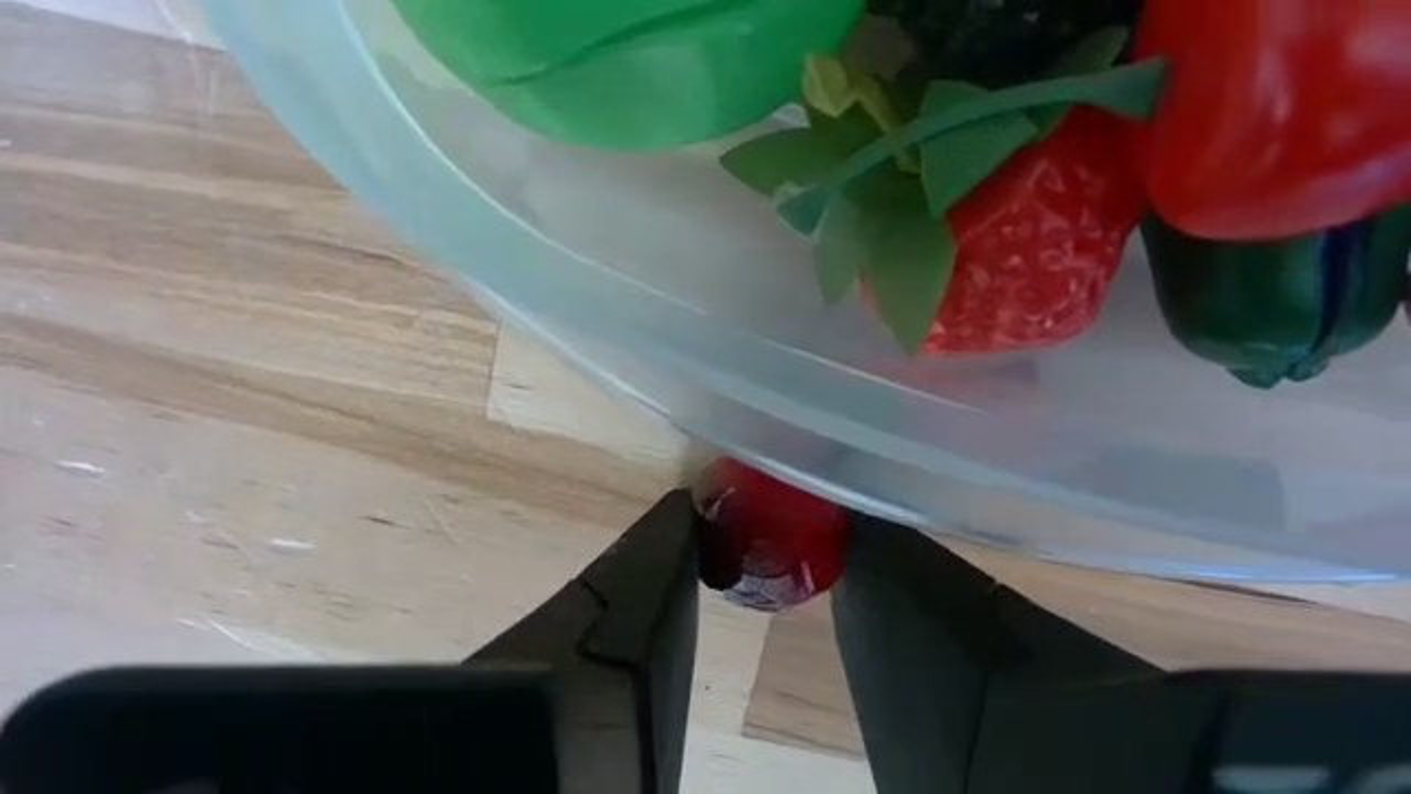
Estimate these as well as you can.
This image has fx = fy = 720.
Q1. which way does the produce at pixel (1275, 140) need to move to get to the cherry? left or right?
A. left
B. right
A1. A

Q2. Destination is the cherry. Moving the produce there: closer to the camera or farther from the camera?
A. farther
B. closer
A2. A

Q3. Is the 0.3 in finger gap too small to fit the cherry?
A. Yes
B. No
A3. A

Q4. Does the cherry need to move down or up in the image so that it reaches the produce?
A. up
B. down
A4. A

